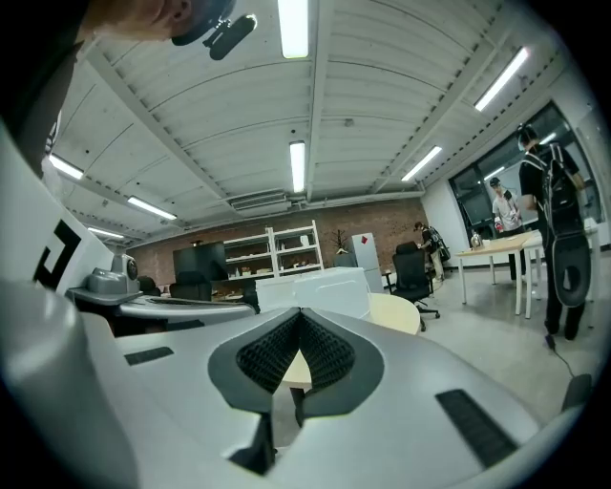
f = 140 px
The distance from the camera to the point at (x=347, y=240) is 3.30 meters.
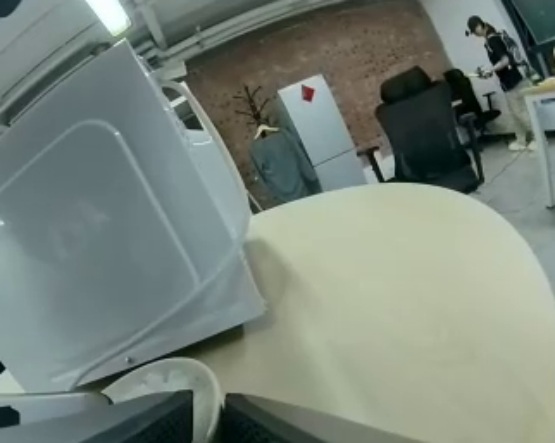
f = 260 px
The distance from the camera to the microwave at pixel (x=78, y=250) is 0.16 meters.
